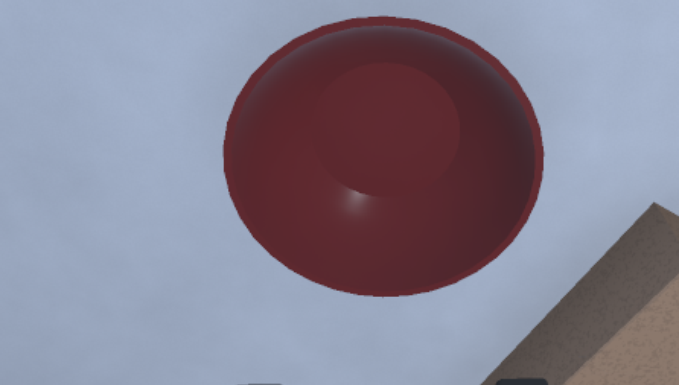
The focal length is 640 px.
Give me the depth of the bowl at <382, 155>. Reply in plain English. Relative to the camera, the bowl at <382, 155> sits at a depth of 260mm.
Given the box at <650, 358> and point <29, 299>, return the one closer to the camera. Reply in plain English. Comparing the box at <650, 358> and point <29, 299>, the smaller distance from the camera belongs to the box at <650, 358>.
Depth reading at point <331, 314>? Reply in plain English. The estimated depth of point <331, 314> from the camera is 313mm.
